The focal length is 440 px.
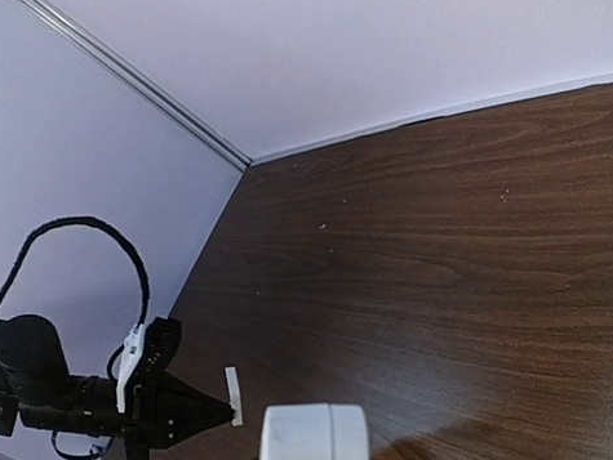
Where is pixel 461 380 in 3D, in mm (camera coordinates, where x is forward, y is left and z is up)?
(350, -135, -131)

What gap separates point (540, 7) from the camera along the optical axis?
1.289 ft

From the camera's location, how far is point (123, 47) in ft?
2.615

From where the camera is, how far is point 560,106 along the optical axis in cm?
43.2

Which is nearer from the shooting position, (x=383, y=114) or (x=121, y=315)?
(x=383, y=114)

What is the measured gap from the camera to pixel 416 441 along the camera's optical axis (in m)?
0.345

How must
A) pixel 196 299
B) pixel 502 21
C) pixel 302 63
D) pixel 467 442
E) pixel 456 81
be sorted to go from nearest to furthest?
pixel 467 442 < pixel 502 21 < pixel 456 81 < pixel 302 63 < pixel 196 299

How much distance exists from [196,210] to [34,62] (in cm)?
48.9

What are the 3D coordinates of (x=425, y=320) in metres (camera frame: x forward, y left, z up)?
(0.415, -0.117, -0.088)

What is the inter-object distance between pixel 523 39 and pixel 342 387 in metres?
0.446

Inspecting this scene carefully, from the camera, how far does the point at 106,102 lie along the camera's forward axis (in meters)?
0.836

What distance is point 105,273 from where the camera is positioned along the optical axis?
0.821 meters

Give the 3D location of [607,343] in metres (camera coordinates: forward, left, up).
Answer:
(0.274, -0.231, -0.085)

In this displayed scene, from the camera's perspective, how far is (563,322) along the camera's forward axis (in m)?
0.312

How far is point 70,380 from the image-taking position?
1.107ft

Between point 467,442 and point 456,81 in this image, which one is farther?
point 456,81

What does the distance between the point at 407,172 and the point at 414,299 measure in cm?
19.6

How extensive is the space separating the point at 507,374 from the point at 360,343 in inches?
6.83

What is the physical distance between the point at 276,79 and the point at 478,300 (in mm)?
507

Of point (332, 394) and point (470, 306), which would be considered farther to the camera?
point (332, 394)

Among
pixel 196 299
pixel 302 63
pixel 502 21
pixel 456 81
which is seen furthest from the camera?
pixel 196 299

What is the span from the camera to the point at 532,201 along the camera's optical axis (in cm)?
39.8

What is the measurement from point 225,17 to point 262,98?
0.608 ft
